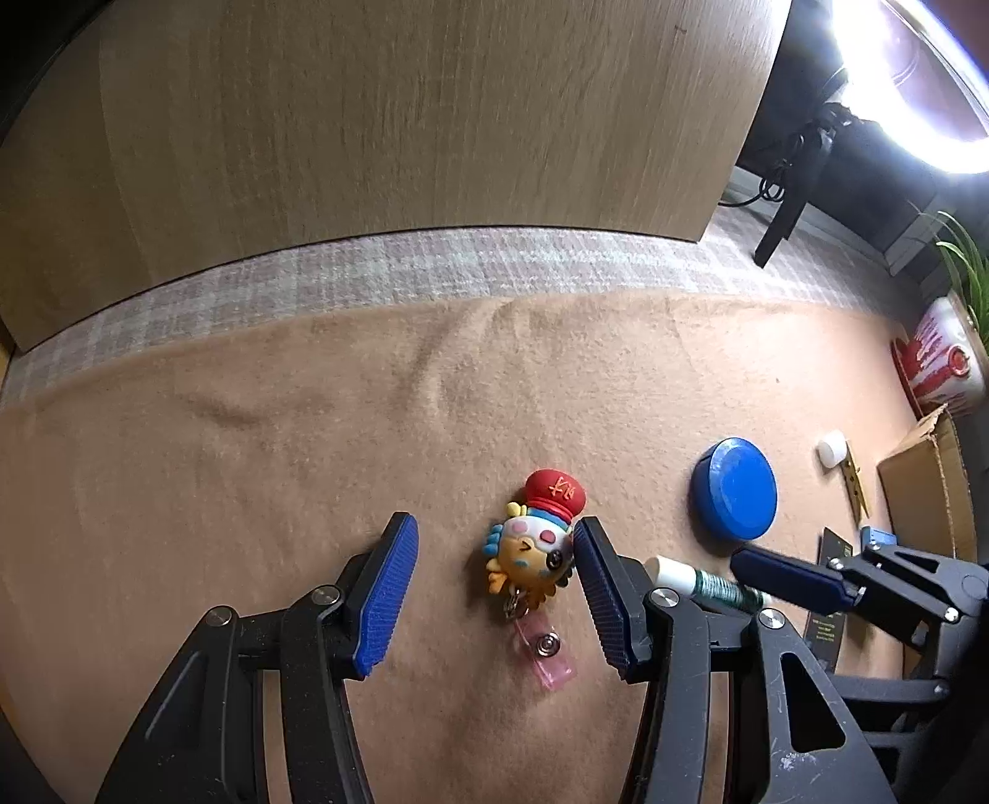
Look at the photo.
Q: how long is the red hat actually, not in the image
Use centimeters.
A: approximately 2.3 cm
Q: Estimate the distance from the camera to the red hat. Use centimeters.
A: approximately 12.7 cm
